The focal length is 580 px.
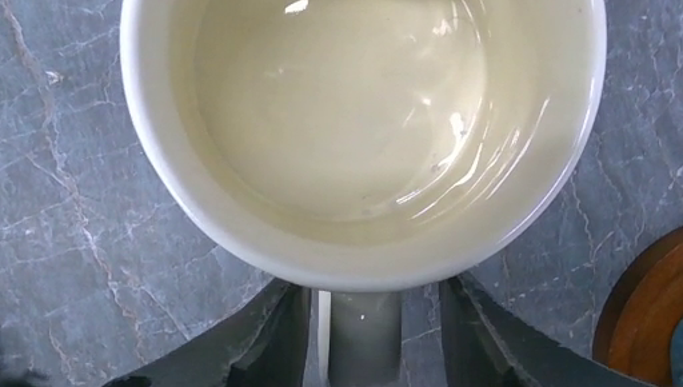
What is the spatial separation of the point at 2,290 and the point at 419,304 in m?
0.145

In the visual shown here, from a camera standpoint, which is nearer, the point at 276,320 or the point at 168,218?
the point at 276,320

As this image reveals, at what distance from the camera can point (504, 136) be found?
0.416 feet

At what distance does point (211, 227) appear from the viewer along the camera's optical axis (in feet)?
0.354

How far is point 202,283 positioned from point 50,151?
0.065m

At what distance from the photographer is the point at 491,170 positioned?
0.125 meters

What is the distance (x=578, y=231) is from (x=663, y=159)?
0.045 meters

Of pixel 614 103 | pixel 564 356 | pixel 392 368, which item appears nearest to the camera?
pixel 564 356

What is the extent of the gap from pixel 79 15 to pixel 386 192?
118 millimetres

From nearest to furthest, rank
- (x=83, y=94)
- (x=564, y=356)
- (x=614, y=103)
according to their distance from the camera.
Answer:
(x=564, y=356) < (x=83, y=94) < (x=614, y=103)

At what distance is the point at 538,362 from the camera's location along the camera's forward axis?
8.0 cm

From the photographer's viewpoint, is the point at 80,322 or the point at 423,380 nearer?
the point at 80,322

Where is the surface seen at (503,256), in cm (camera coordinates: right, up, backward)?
(6.3, -2.5, -21.9)

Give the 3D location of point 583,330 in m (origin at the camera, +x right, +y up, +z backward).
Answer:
(0.100, -0.056, -0.230)

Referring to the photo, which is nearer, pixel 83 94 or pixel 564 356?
pixel 564 356

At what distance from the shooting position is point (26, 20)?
0.609 feet

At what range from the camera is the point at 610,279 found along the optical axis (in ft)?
0.745

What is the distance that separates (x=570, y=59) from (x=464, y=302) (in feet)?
0.174

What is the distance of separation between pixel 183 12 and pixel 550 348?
3.48 inches

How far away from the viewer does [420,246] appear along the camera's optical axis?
115 millimetres

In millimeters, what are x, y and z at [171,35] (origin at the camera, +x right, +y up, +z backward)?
(-30, 28, -107)

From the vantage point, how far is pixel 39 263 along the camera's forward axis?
19.9cm

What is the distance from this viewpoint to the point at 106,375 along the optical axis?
8.24 inches
